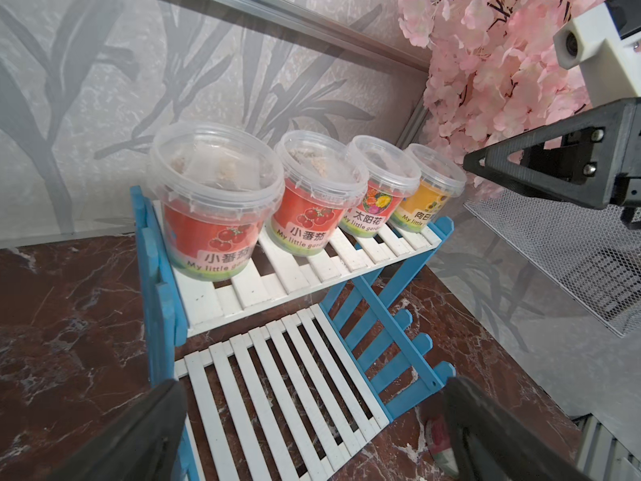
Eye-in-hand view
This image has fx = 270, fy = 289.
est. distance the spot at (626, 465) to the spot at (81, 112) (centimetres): 111.9
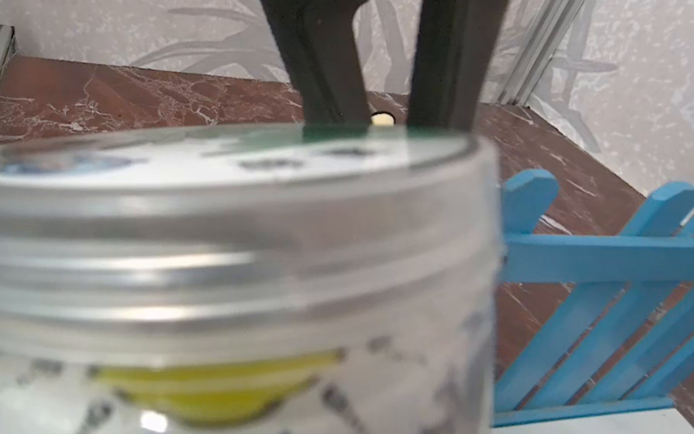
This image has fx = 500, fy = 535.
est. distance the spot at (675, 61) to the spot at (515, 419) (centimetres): 53.1
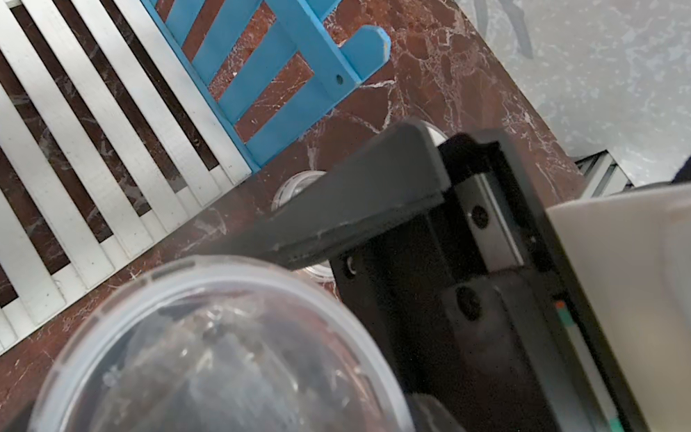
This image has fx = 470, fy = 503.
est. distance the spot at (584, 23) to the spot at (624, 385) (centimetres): 60.6
